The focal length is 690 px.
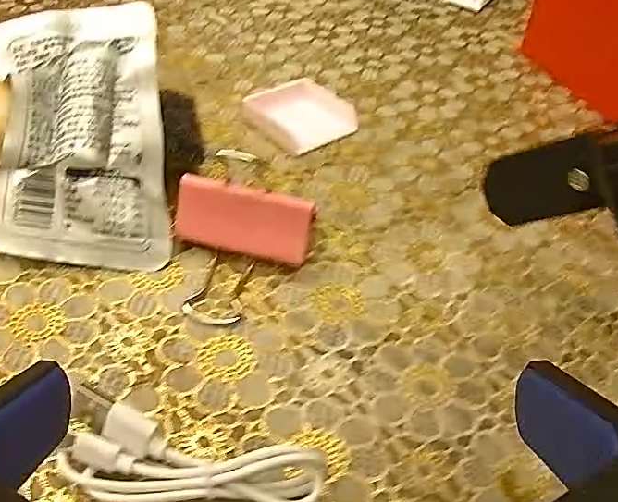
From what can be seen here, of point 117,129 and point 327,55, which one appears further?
point 327,55

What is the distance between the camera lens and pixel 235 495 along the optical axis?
180mm

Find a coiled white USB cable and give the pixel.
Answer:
(191, 465)

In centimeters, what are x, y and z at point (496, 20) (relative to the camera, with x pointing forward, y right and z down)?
(48.4, 14.0, -17.0)

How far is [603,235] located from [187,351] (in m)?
0.195

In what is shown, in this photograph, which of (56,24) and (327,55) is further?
(327,55)

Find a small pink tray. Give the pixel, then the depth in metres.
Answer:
[302,116], 0.336 metres

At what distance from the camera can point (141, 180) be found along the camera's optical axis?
25.1cm

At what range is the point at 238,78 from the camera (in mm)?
365

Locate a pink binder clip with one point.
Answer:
(242, 220)

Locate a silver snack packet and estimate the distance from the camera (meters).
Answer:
(76,137), 0.234 meters

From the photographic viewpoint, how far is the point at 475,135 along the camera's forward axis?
35.2 centimetres

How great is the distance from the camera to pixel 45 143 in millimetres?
235

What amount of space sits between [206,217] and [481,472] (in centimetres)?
13.1

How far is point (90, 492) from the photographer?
0.174 meters

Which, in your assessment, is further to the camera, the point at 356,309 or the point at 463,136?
the point at 463,136

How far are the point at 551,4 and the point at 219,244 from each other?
284 millimetres

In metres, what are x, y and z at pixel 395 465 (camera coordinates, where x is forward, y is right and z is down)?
(0.202, 0.026, 0.065)

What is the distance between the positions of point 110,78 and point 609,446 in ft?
0.713

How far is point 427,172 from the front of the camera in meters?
0.320

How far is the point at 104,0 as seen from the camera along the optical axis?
42.7cm
